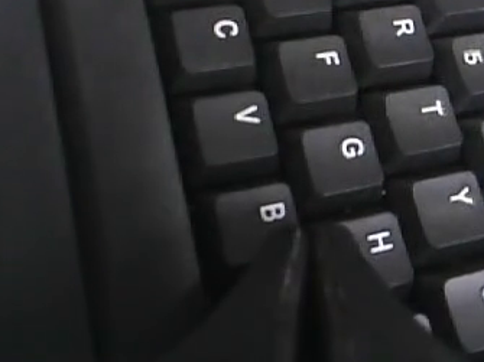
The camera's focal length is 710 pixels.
range to the keyboard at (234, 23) from gripper tips: 0.059 m
